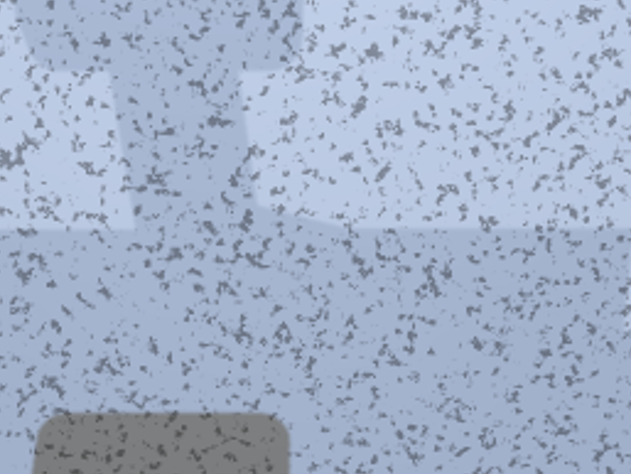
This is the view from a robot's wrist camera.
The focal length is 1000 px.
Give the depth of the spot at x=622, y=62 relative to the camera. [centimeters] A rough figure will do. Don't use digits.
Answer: Twelve centimetres.
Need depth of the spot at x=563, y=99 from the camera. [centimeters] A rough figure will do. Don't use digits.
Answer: Twelve centimetres.
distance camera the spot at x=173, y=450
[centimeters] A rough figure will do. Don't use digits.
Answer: Thirteen centimetres.
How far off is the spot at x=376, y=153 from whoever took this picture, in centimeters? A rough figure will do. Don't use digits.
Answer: Twelve centimetres.
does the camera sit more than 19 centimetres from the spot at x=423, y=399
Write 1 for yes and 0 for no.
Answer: 0
